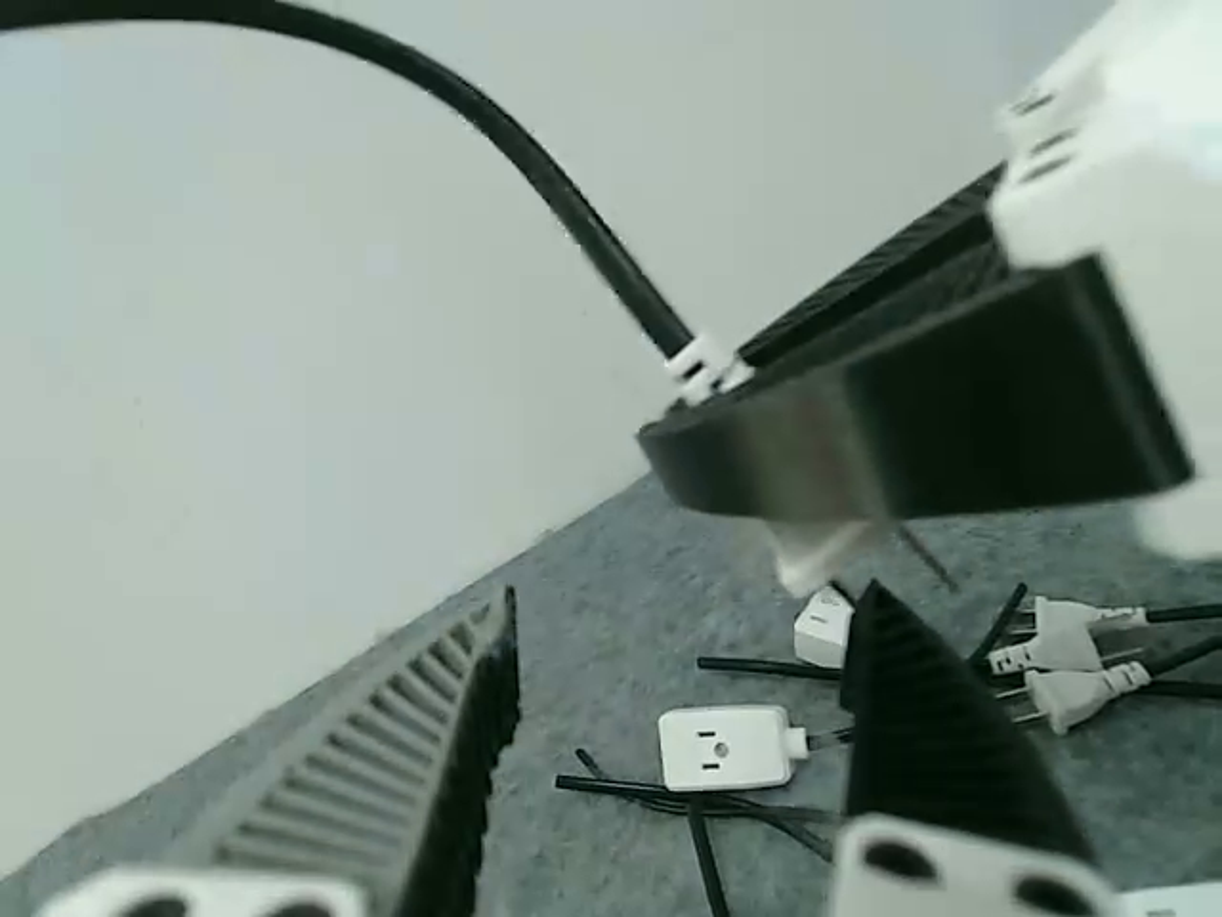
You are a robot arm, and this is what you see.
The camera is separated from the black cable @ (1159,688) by 0.311 m.
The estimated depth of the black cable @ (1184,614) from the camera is 0.329 m.
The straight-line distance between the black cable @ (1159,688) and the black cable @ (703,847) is 0.174 m.
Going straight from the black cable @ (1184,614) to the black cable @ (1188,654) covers 0.017 m.
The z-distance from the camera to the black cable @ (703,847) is 0.319 m.
